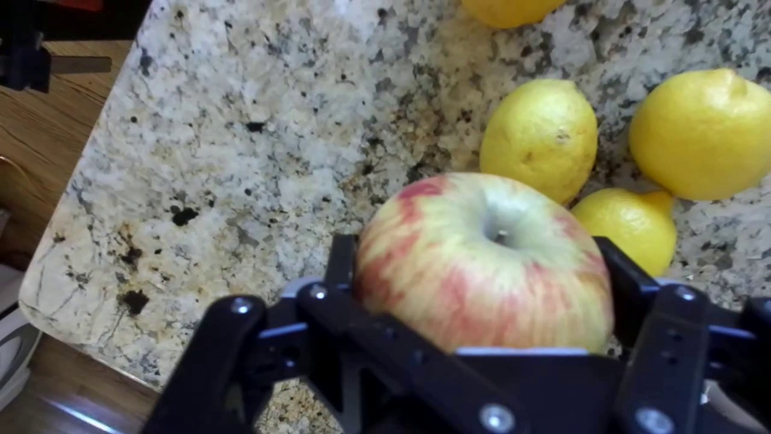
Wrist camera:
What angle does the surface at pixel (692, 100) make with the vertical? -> 38°
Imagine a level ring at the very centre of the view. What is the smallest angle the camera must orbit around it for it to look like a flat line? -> 68°
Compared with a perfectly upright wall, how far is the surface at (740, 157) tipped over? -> 76°
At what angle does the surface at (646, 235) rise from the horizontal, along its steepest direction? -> 28°
